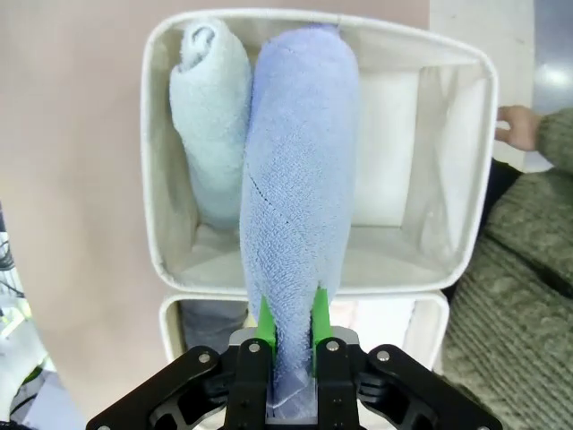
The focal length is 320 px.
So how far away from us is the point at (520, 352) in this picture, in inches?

11.0 in

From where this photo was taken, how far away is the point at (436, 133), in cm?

30.3 cm

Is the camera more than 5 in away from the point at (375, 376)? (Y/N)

N

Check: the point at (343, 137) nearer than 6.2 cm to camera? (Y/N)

N

